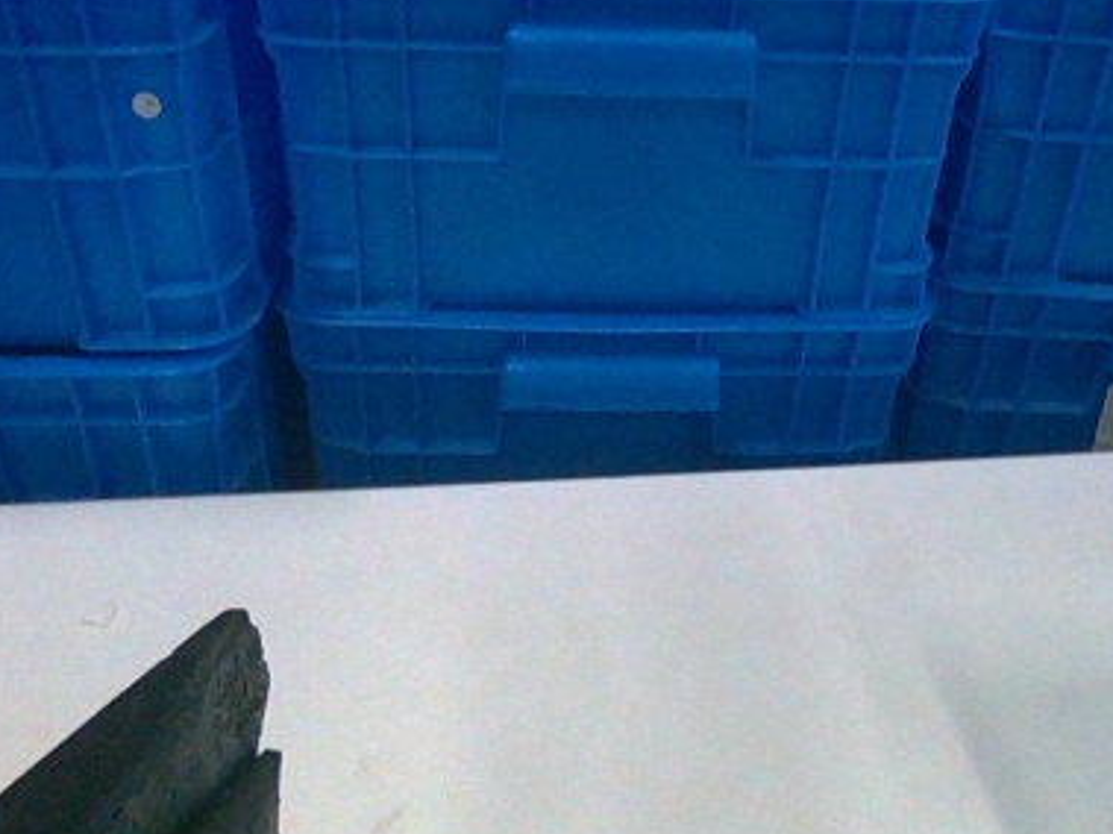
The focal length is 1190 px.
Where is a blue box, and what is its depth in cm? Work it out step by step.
Position in the image: (647, 136)
Endpoints: (280, 70), (964, 70)
Apparent size = 964 - 280 = 684 px
True size ~ 29.2 cm
Distance from the camera = focal length * true size / apparent size = 1190 * 29.2 / 684 = 50.8 cm
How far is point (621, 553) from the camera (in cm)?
49.8
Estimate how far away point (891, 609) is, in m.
0.48
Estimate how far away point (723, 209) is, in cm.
54.1
